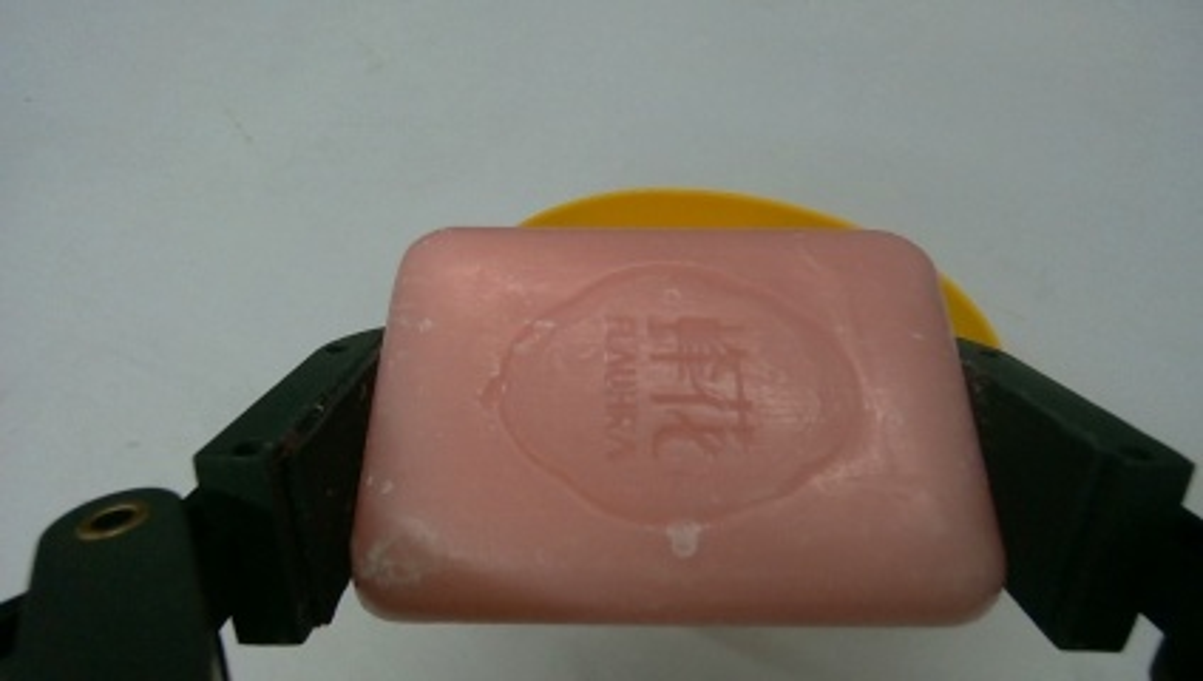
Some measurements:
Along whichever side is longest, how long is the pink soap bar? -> ~73 millimeters.
